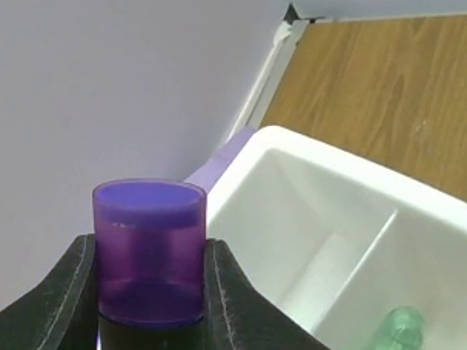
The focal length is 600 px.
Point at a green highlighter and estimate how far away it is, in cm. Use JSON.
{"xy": [398, 340], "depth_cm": 18.4}
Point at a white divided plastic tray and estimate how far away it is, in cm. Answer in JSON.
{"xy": [343, 240], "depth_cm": 22.7}
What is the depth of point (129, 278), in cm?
13.3
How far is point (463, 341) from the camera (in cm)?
19.5
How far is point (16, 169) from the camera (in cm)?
46.7
